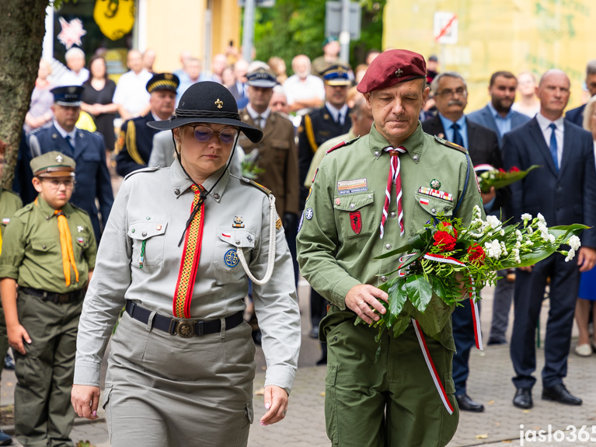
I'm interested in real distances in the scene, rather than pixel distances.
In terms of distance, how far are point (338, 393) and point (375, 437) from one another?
266 millimetres

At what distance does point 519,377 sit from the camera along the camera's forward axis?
1458 cm

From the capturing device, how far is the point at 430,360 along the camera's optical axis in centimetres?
829

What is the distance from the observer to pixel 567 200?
47.3 ft

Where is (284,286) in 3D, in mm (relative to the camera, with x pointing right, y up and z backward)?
(-61, -275, -8045)

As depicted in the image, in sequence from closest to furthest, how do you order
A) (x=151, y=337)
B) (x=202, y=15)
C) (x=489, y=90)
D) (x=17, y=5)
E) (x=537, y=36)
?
1. (x=151, y=337)
2. (x=17, y=5)
3. (x=489, y=90)
4. (x=537, y=36)
5. (x=202, y=15)

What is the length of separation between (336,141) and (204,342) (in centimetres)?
732

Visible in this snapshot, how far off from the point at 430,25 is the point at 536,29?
8.44 ft

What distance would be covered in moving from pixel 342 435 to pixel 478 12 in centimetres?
2928

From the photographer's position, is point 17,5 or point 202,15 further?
point 202,15

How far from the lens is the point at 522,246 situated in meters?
7.94

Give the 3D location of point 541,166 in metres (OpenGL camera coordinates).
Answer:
(1.91, 0.44, -14.42)

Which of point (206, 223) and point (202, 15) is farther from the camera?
point (202, 15)

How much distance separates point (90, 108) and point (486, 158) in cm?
1850

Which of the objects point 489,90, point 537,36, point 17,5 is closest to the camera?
point 17,5

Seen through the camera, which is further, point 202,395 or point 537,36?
point 537,36

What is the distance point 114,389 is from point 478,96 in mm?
30299

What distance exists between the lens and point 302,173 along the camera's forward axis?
19413 millimetres

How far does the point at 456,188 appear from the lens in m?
8.47

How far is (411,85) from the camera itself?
832 cm

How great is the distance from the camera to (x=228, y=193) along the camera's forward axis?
7.95m

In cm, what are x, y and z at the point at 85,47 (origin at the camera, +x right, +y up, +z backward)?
(-478, 397, -4142)

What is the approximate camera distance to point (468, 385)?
623 inches
